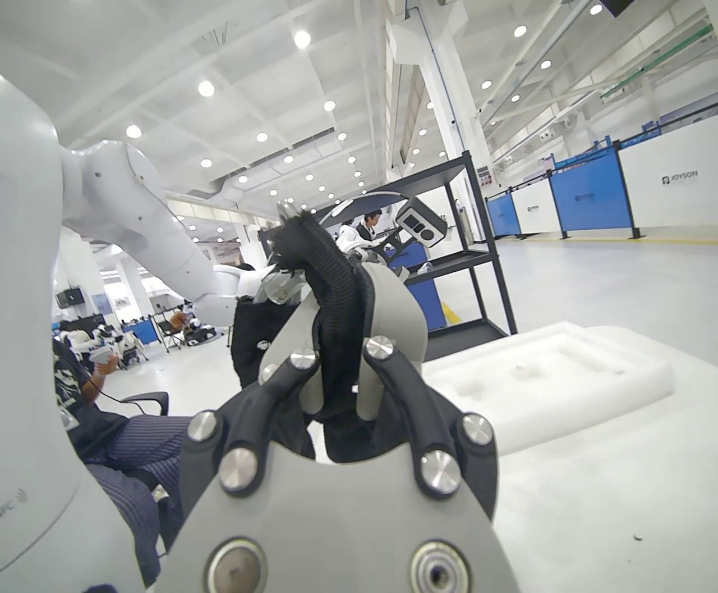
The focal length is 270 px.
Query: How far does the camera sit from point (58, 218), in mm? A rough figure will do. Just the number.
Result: 256
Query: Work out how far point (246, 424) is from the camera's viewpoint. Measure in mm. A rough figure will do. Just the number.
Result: 68
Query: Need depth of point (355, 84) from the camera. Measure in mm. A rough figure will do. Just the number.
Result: 4855
